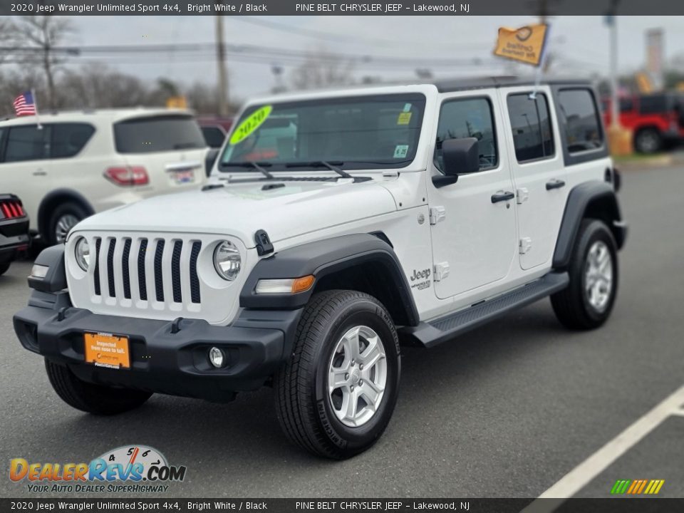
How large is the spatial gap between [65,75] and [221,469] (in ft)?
6.63

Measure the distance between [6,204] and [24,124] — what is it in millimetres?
421

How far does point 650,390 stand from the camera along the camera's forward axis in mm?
5660

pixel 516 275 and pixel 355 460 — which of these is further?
pixel 516 275

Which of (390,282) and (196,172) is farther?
(196,172)

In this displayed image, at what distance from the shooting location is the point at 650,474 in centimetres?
439

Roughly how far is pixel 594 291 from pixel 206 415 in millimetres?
3638

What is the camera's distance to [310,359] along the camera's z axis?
371 centimetres

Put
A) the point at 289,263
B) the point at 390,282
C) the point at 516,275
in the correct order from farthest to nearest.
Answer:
1. the point at 516,275
2. the point at 390,282
3. the point at 289,263

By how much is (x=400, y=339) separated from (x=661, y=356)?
2.83 metres

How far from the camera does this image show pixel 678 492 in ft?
14.1

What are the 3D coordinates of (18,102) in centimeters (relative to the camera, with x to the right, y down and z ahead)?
(-138, -66, 342)

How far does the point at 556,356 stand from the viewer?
6.12 meters

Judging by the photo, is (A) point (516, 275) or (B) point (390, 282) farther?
(A) point (516, 275)

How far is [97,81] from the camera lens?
411 cm

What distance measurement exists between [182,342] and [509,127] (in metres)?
3.15

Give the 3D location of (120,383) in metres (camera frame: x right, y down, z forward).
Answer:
(-1.06, 0.61, 3.85)

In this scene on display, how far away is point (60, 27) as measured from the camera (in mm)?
3555

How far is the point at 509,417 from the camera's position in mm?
4844

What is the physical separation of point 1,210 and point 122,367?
91 cm

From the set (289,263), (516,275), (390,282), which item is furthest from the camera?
(516,275)

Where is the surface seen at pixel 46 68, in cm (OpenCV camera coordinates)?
(-133, -84, 361)

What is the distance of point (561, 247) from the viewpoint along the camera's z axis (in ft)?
20.2
